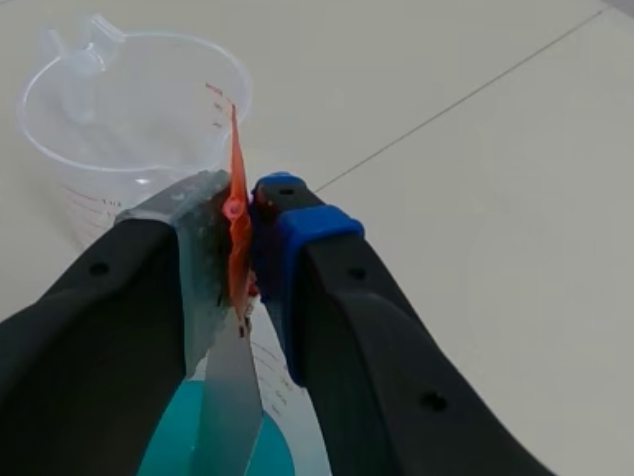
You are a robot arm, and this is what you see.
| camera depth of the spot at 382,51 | 17.2 inches. |
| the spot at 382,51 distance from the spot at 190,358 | 14.3 inches. |
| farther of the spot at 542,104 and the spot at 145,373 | The spot at 542,104. |
